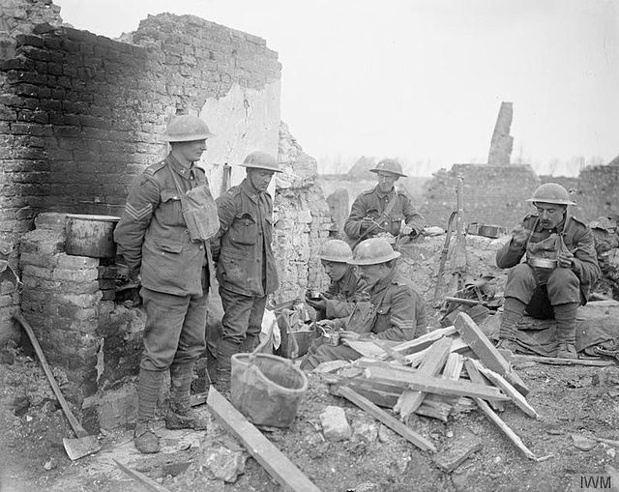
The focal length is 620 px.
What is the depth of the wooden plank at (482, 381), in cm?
406.6
